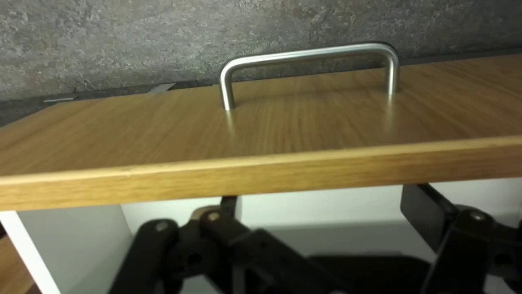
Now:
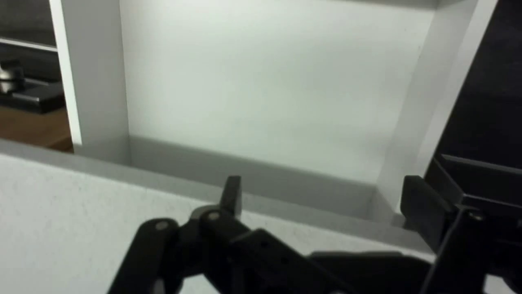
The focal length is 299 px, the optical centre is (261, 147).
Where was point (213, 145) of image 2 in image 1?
[260, 217]
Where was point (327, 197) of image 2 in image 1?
hidden
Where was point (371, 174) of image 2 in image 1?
[508, 200]
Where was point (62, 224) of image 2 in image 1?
out of view
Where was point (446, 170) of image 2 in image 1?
out of view
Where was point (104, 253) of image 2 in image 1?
out of view
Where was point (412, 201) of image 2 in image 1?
on the gripper
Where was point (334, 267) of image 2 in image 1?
on the gripper
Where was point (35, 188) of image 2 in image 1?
out of view
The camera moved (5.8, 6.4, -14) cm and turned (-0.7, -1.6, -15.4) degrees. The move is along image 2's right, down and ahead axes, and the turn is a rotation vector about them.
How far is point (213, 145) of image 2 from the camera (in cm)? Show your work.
Same point in image 1: (260, 217)
Lens distortion: small
Corrected for the turn = (260, 217) rotated by (0.7, 1.6, 15.4) degrees = (250, 212)
Shift in y = 212 - 145 = 67 px
Pixels from centre = 212 - 147 = 65 px
Depth = (focal length · move down - pixels from centre · move ahead) / shift = (299 · 6.4 - 65 · (-14)) / 67 = (1913.6 - (-910)) / 67 = 2823.6 / 67 = 42.1 cm
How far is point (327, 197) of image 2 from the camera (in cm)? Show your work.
Same point in image 1: hidden, so can't triangulate
Depth ≈ 42.1 cm
